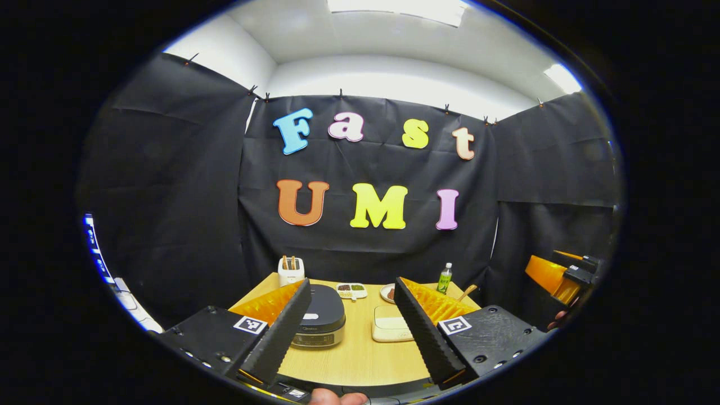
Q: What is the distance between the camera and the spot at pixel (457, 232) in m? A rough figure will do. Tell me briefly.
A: Maybe 1.03 metres.
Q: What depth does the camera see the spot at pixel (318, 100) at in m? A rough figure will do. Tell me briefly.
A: That's 1.00 metres.
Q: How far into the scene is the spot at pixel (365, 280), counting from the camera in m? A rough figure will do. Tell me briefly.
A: That's 1.02 metres.
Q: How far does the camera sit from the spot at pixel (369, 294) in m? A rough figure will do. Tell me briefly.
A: It's about 0.78 metres away.
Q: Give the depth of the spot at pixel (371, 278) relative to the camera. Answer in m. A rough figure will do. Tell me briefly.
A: Approximately 1.02 metres.
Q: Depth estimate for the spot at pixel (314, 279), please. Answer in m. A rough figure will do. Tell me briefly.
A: Somewhere near 0.99 metres.
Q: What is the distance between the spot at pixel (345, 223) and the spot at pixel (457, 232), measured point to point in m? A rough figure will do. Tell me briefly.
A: I'd say 0.72 metres.
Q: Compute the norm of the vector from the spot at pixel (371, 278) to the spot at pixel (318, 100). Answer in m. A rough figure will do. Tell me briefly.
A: They're about 1.36 metres apart.
